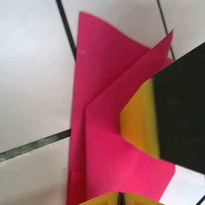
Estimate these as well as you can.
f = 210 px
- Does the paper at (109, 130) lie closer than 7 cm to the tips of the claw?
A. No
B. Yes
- B. Yes
